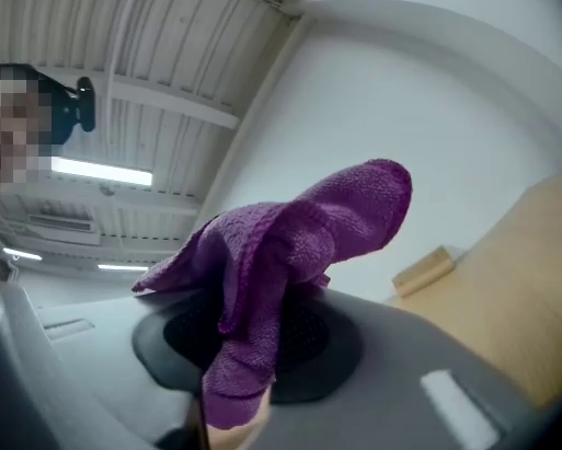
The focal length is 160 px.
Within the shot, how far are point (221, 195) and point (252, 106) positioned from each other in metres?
1.113

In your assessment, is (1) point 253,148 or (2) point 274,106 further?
(1) point 253,148

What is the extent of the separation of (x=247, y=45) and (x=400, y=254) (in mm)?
1994

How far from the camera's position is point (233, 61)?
109.5 cm

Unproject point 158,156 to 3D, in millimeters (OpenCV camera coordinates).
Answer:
(-1519, -829, 1607)

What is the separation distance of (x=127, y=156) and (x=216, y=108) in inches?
51.49

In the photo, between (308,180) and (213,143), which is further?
(213,143)

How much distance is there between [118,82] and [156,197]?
68.79 inches

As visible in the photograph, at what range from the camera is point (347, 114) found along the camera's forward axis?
0.795 metres

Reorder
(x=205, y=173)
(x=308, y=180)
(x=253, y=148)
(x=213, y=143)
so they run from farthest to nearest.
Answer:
(x=205, y=173) → (x=213, y=143) → (x=253, y=148) → (x=308, y=180)

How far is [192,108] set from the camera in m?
1.143

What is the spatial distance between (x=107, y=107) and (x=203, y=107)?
0.865 metres

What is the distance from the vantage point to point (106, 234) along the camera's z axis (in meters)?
2.339

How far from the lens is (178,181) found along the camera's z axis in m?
2.076

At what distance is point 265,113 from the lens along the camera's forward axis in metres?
1.317

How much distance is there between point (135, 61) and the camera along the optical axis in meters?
0.670

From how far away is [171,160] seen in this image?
5.734 feet

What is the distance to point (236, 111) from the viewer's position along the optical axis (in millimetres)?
1492

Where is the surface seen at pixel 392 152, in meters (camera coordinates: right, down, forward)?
(0.525, -0.308, 0.665)

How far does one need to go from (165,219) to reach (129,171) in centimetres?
172.8

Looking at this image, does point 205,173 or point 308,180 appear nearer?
point 308,180

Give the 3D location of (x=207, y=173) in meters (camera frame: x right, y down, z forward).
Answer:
(-1.034, -0.718, 2.125)

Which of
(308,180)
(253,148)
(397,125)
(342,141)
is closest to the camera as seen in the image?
(397,125)
